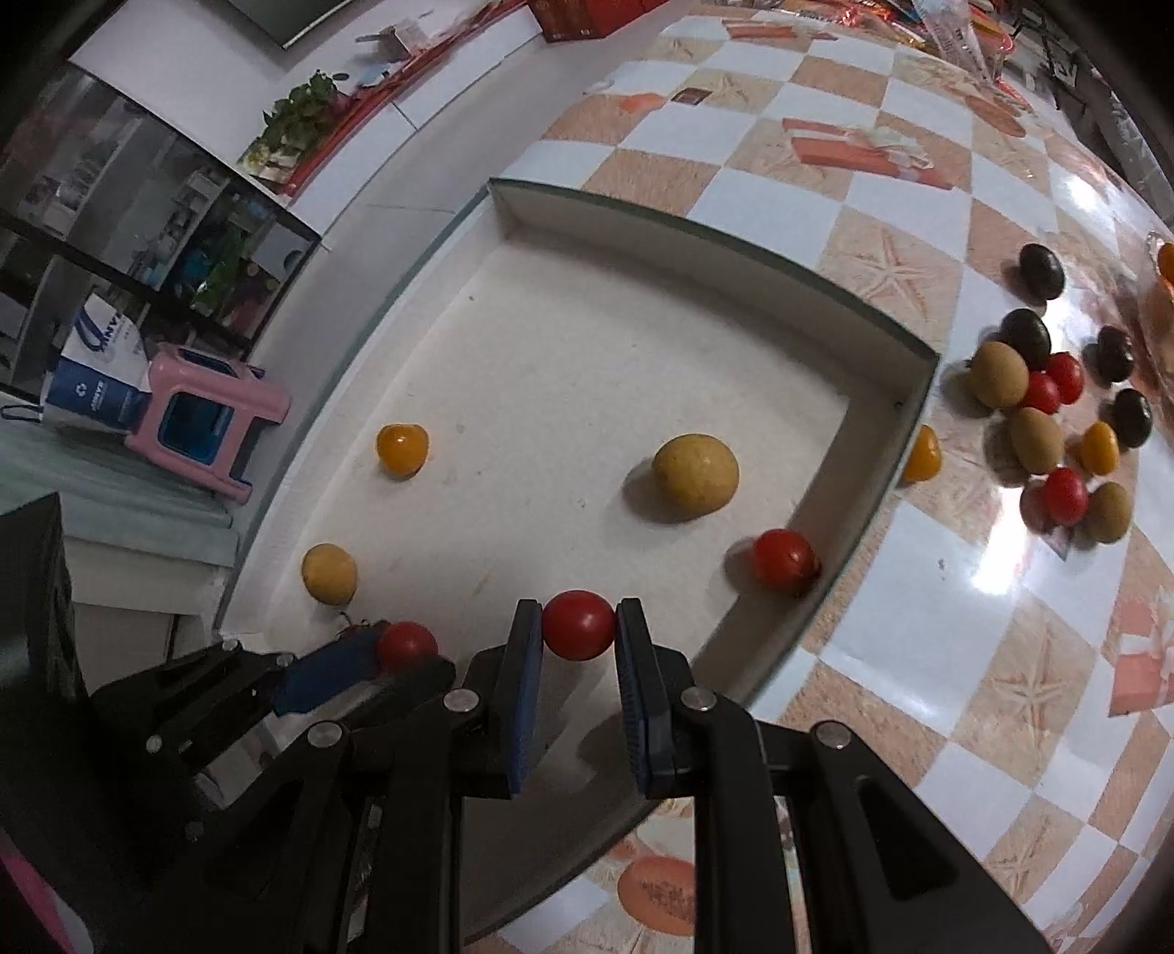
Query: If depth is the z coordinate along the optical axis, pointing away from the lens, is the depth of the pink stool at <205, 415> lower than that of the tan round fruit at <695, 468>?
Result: No
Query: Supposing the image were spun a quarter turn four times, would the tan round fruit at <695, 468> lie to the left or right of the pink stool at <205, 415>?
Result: Right
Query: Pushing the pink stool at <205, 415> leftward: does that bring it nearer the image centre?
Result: No
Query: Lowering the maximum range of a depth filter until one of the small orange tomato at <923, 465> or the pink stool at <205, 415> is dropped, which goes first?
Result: The pink stool
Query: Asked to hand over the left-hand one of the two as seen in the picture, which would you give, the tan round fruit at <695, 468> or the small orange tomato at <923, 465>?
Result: The tan round fruit
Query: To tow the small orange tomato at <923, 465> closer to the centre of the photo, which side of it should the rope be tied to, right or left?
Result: Left
